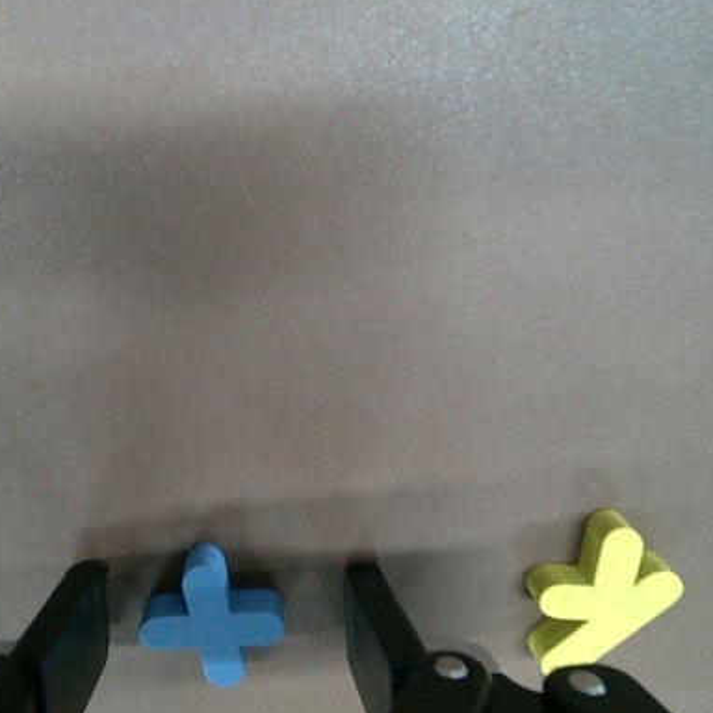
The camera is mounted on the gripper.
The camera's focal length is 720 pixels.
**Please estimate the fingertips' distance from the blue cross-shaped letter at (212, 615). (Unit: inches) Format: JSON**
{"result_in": 0.8}

